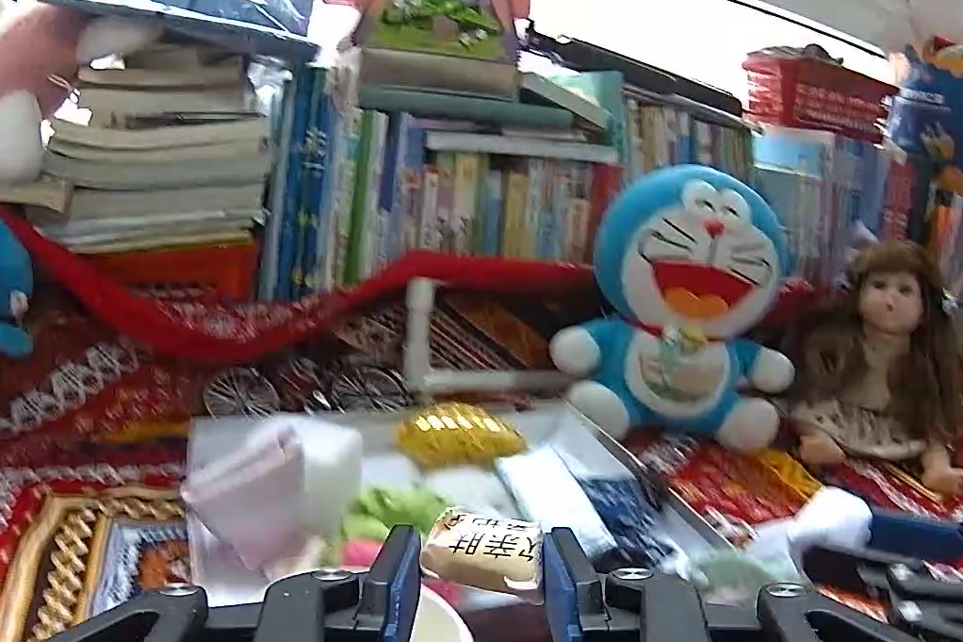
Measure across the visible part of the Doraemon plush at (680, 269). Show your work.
True span ≈ 23.1 cm
Edges: (664, 425), (692, 166)
Span in the image = sqrt((692 - 664)^2 + (425 - 166)^2) = 261 px
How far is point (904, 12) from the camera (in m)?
0.884
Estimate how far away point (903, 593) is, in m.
0.210
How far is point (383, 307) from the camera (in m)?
0.667
